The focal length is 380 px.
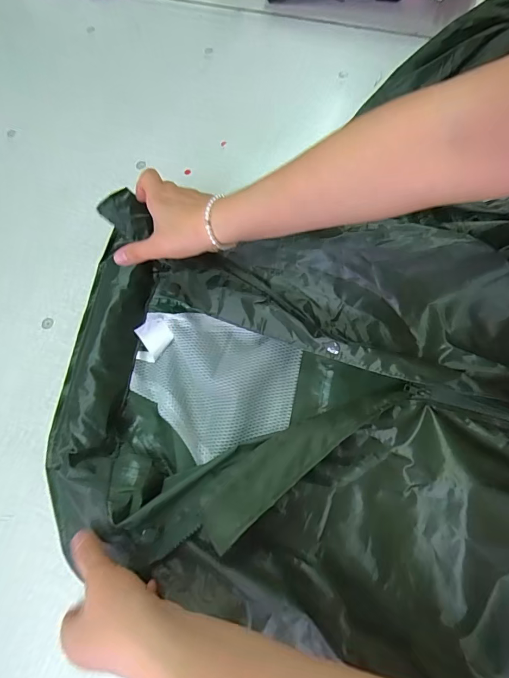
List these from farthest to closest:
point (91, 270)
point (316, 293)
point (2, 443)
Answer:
point (91, 270) > point (2, 443) > point (316, 293)

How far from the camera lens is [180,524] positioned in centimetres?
35.4

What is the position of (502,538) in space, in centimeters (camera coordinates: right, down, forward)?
(21.1, 16.8, 32.7)

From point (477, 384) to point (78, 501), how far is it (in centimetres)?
36.9

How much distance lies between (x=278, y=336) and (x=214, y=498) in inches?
6.21

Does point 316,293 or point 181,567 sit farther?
point 316,293

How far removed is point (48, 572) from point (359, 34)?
790mm

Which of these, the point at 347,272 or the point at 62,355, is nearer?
the point at 347,272

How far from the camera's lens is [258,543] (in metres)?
0.358

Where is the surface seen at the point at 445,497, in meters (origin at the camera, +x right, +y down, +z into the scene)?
(0.170, 0.138, 0.341)

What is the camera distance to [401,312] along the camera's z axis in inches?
14.94

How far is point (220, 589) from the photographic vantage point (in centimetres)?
33.7

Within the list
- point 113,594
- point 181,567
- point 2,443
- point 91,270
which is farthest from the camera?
point 91,270

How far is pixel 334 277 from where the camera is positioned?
385 millimetres

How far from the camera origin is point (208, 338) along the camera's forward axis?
1.376 feet

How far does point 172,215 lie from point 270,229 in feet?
0.315

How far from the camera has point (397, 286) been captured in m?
0.375

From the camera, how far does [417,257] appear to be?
1.194 feet

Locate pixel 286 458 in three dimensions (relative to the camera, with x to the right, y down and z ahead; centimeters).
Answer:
(3.0, 10.4, 35.2)

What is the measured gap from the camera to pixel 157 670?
246mm

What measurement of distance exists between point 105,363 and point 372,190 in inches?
11.98

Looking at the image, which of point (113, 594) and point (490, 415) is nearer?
point (113, 594)

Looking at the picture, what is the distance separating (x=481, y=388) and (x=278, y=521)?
21.8 cm
